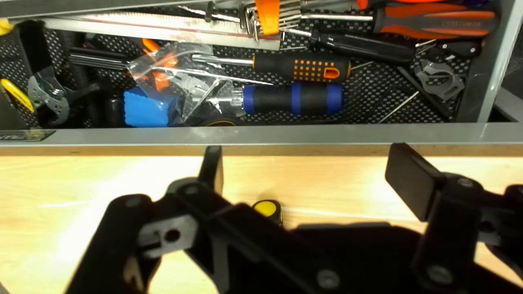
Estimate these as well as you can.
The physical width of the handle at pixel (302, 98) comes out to 1.5 inches.
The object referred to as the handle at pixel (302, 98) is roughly 5.1 inches long.
